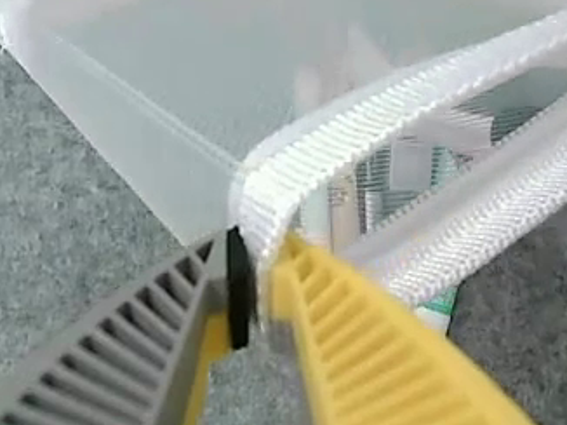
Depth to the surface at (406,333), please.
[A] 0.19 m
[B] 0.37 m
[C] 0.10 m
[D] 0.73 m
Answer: C
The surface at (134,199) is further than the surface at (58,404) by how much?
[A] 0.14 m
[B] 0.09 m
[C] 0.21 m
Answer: C
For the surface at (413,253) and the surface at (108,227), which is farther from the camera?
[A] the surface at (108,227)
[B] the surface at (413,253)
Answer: A
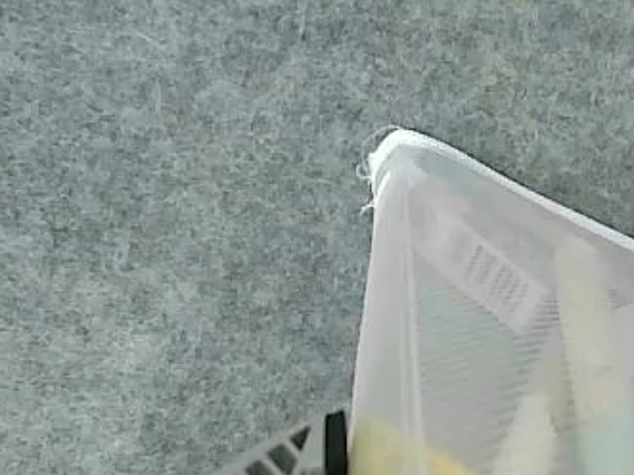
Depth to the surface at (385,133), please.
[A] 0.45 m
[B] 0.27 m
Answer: B
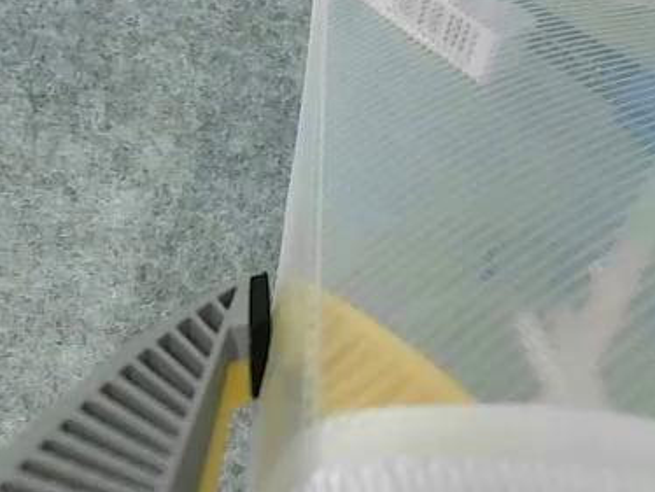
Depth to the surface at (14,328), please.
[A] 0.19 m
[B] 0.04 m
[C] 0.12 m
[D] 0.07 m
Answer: A
